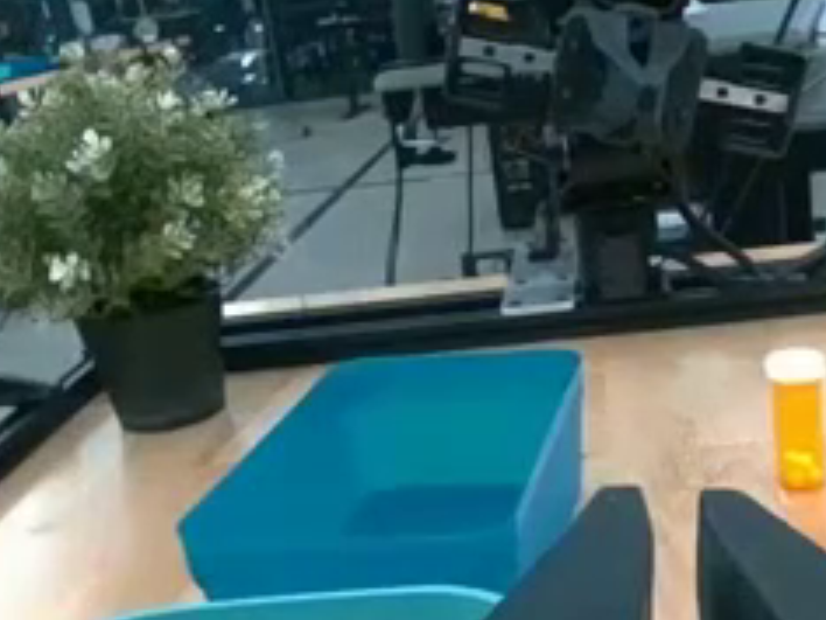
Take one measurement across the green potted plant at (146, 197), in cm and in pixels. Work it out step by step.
True size ≈ 15.8 cm
Edge pixels: (53, 316), (226, 96)
Size in the image = sqrt((226 - 53)^2 + (316 - 96)^2) = 280 px
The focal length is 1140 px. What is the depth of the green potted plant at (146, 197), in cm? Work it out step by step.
Distance from the camera = focal length * true size / size in the image = 1140 * 15.8 / 280 = 64.3 cm
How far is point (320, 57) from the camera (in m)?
4.627
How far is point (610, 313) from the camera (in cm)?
75.6
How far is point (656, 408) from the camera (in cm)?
63.2
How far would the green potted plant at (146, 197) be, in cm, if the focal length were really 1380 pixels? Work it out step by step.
Distance from the camera = focal length * true size / size in the image = 1380 * 15.8 / 280 = 77.9 cm
